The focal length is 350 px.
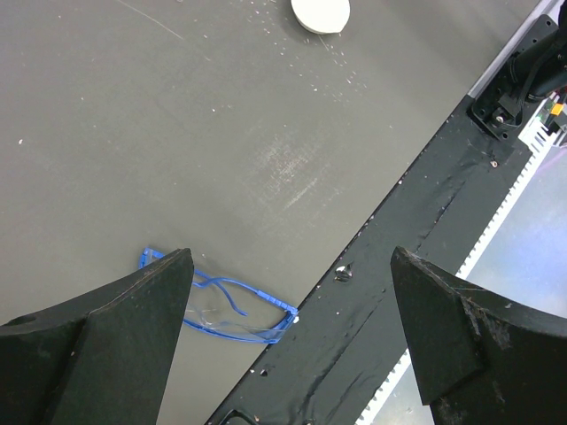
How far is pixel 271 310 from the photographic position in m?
0.33

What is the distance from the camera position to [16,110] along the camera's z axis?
0.30 meters

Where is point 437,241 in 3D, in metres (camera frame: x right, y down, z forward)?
(0.165, 0.031, 0.380)

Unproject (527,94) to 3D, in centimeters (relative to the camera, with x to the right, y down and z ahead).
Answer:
(29.3, -14.5, 41.9)

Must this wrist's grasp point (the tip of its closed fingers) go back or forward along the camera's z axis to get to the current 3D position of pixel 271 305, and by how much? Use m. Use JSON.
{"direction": "forward", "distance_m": 0.182}

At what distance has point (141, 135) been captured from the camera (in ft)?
1.05

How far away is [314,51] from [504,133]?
0.25 m

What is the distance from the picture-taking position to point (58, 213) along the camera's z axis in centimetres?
29.6

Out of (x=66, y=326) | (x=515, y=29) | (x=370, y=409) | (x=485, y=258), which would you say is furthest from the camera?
(x=515, y=29)

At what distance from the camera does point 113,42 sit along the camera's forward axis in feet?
1.07

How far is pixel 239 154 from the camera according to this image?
0.34m

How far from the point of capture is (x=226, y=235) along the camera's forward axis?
1.081 ft

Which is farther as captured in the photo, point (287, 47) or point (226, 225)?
point (287, 47)

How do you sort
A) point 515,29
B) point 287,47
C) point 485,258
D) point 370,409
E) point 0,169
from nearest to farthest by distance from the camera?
1. point 0,169
2. point 370,409
3. point 287,47
4. point 485,258
5. point 515,29

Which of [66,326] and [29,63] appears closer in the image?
[66,326]

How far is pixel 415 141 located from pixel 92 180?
13.19 inches

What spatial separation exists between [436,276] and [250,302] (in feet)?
0.80

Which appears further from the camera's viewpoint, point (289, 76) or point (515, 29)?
point (515, 29)

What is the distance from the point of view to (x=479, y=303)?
85 millimetres

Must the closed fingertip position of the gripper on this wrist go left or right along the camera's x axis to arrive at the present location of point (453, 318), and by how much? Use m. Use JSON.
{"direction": "right", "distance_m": 0.043}

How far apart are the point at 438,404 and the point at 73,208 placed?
12.26 inches

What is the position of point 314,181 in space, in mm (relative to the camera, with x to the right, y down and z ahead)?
(28, -33, 358)

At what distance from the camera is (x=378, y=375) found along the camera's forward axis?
345 mm

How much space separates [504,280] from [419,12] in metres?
0.34

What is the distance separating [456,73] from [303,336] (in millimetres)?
359

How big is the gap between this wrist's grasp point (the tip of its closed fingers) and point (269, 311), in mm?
197

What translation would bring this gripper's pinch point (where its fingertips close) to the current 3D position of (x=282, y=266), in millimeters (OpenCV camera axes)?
(-7, 33, 190)
